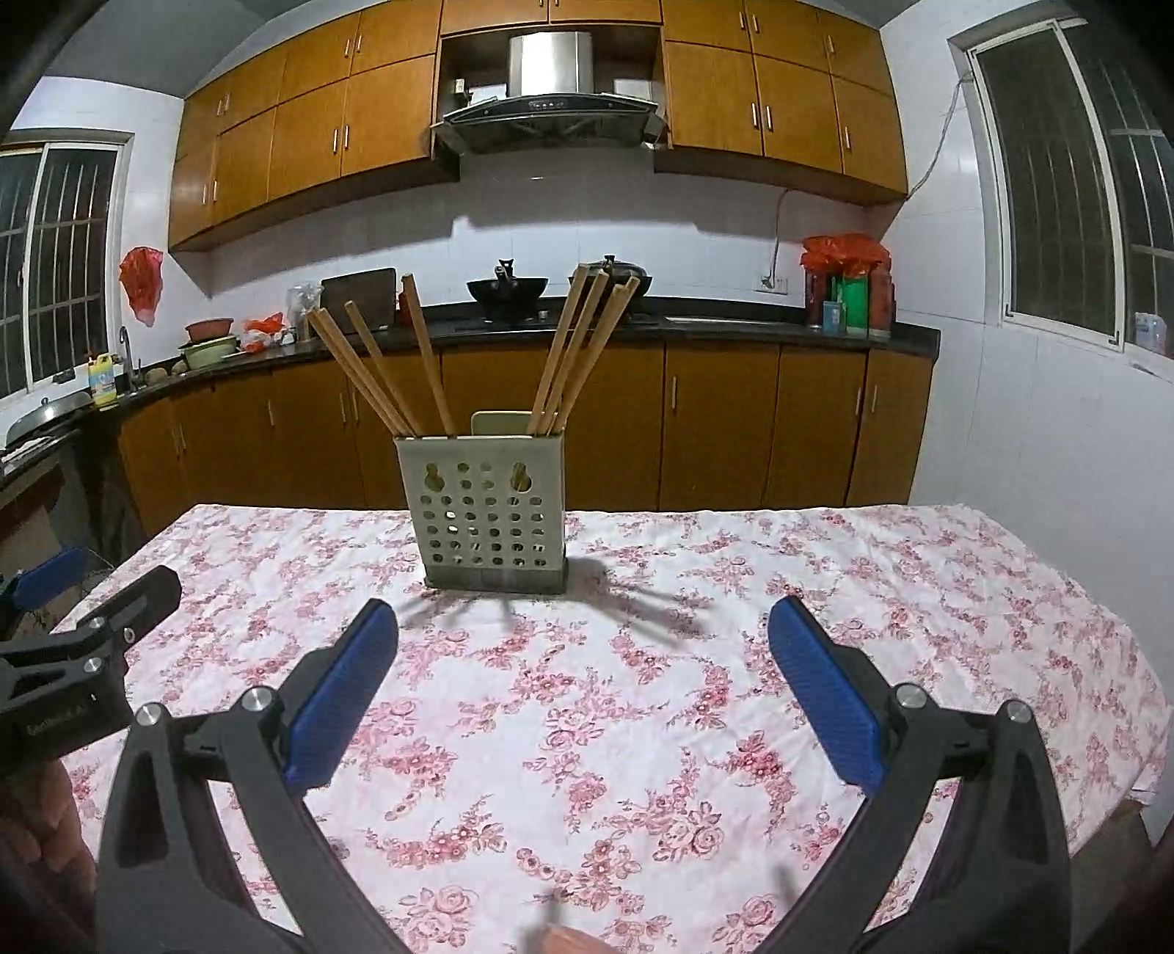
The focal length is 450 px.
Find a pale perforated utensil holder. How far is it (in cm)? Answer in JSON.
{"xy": [486, 494], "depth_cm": 34.7}
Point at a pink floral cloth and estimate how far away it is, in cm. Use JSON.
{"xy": [609, 746], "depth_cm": 23.6}
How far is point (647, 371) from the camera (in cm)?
146.7
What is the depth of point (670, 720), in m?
0.253
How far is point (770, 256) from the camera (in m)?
1.800
